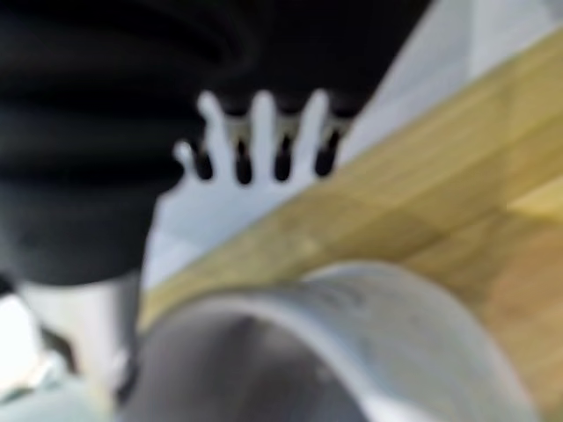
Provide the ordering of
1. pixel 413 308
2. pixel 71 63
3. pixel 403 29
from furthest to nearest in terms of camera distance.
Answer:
pixel 413 308 → pixel 403 29 → pixel 71 63

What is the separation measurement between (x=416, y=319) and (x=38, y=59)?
127 mm

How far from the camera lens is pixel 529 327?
0.145m

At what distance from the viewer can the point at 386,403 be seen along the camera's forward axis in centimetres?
6.3

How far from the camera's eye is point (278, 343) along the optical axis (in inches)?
6.07

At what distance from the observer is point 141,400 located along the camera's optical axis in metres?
0.111

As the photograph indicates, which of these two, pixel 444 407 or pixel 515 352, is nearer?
pixel 444 407

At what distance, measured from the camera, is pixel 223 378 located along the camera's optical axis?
0.137 meters

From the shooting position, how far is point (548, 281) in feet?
0.468

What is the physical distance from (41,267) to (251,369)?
11.4 centimetres

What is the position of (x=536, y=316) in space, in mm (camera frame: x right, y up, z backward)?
(140, -48, -144)

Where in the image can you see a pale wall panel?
(493, 43)

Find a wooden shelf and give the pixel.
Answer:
(439, 203)

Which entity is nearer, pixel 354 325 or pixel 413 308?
pixel 354 325

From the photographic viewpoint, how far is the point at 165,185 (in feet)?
0.220

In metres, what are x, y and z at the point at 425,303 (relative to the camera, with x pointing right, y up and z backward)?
(0.069, -0.035, -0.123)

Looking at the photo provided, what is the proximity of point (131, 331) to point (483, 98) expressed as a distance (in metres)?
0.204

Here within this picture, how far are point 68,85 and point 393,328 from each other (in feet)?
0.342

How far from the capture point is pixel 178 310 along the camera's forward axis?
10.0 cm

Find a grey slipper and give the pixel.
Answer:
(370, 343)
